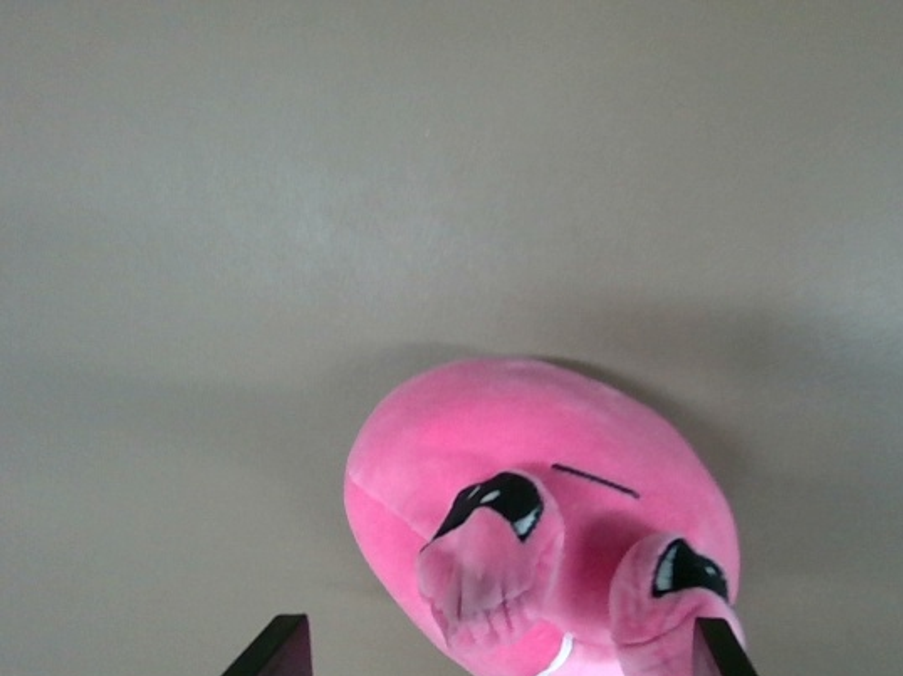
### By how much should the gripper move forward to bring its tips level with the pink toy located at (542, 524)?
38 millimeters

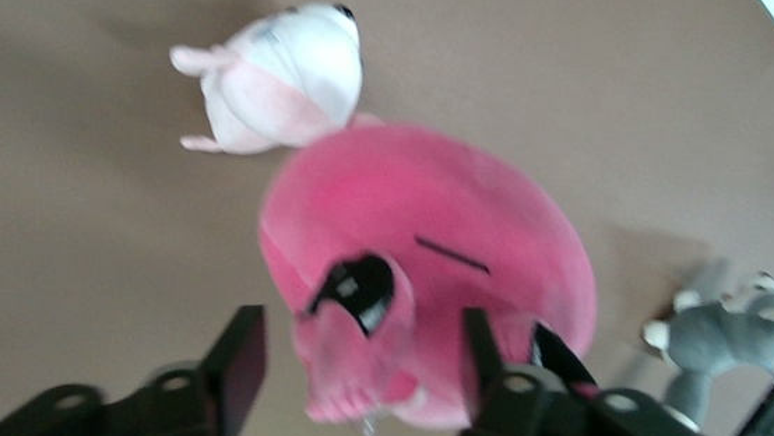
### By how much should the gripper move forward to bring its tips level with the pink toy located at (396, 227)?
30 millimeters

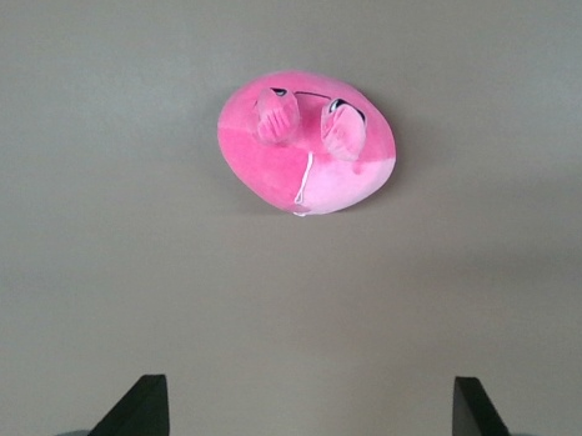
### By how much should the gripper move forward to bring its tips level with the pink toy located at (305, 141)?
293 millimeters

